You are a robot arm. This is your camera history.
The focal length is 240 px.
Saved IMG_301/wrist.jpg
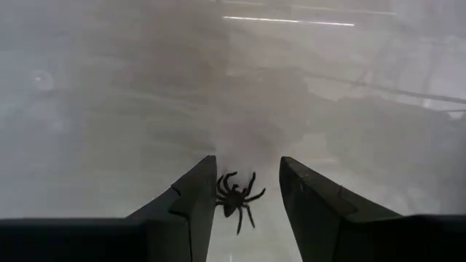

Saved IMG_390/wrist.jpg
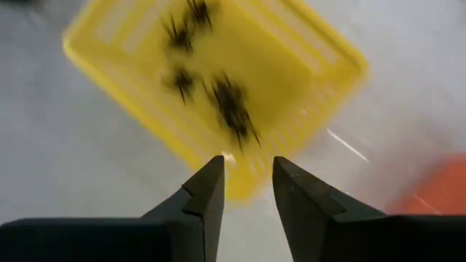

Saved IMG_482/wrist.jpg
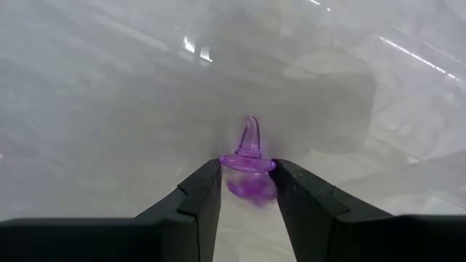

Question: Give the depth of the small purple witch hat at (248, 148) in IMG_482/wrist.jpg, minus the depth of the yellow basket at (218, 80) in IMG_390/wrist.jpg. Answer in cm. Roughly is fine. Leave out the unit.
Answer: -9

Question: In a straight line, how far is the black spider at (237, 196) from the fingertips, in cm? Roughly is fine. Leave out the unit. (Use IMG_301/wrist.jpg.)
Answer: 2

